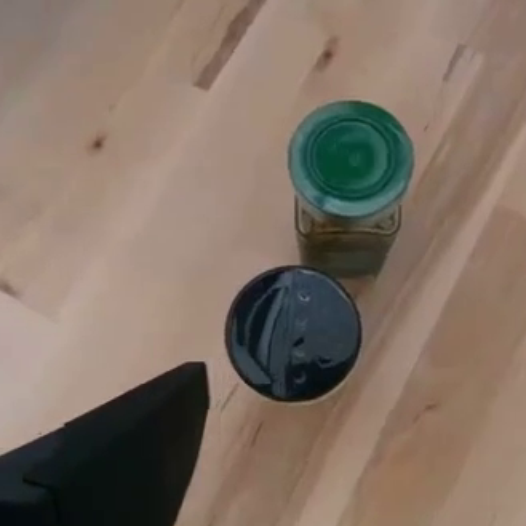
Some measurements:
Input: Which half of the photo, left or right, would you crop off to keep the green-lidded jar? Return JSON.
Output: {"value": "left"}
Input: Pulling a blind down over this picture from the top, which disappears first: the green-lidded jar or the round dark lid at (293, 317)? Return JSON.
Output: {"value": "the green-lidded jar"}
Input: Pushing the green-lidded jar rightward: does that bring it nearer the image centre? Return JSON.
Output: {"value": "no"}
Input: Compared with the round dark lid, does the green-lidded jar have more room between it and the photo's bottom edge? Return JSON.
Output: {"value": "yes"}
